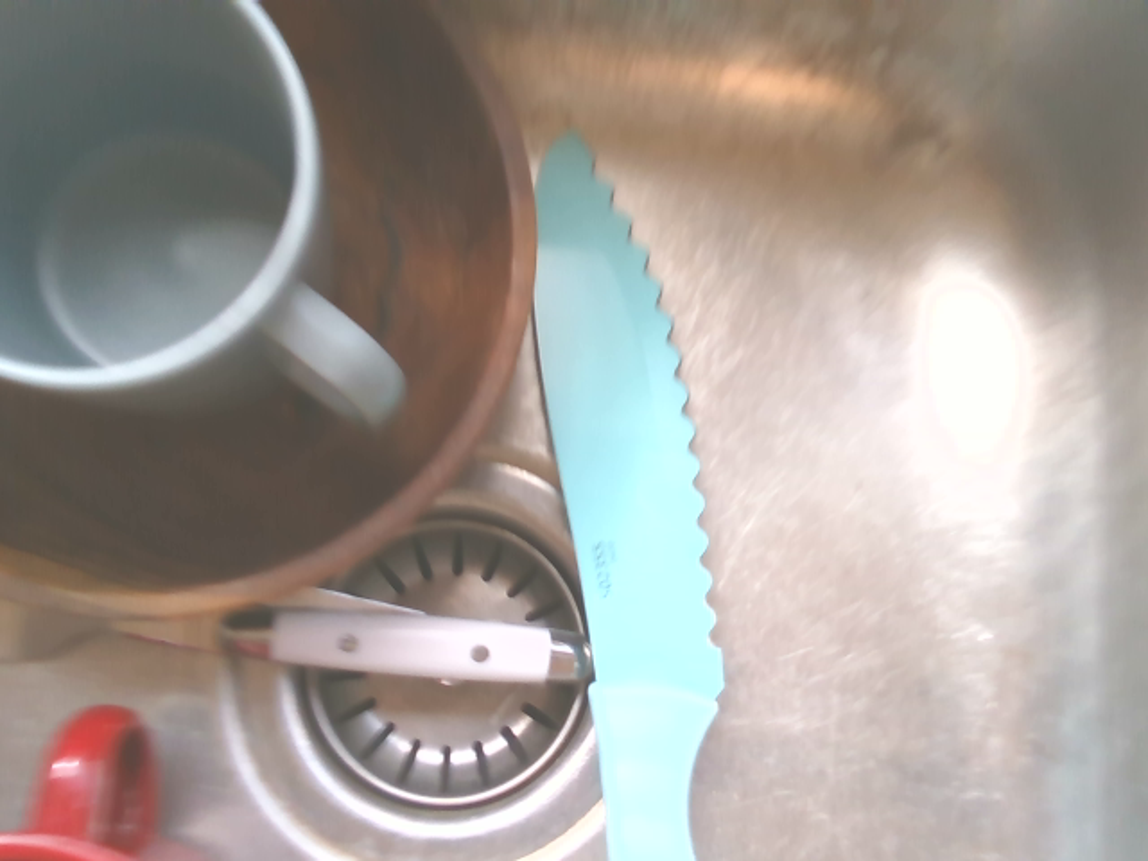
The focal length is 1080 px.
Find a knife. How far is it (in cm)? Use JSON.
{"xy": [630, 521], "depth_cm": 30.0}
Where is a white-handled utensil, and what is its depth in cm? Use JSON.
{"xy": [422, 646], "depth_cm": 28.4}
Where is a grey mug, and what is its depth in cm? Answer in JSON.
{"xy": [151, 216], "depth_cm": 28.0}
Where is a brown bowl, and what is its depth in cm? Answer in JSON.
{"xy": [438, 359], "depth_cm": 27.7}
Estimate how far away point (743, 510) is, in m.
0.302
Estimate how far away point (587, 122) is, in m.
0.309
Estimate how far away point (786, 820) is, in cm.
29.4
